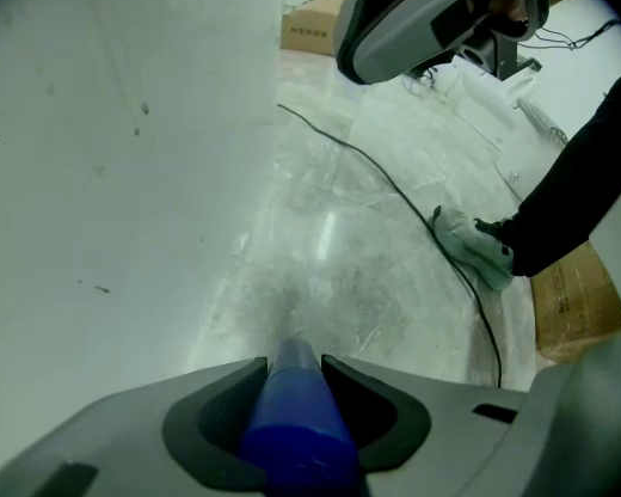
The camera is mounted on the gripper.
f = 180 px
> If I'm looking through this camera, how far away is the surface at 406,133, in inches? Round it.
25 in
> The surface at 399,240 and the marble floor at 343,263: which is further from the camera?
The surface at 399,240
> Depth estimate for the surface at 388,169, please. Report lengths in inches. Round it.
19 in
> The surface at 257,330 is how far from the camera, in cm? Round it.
24 cm
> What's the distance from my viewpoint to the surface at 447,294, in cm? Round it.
33 cm
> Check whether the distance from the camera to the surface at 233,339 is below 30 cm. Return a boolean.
True
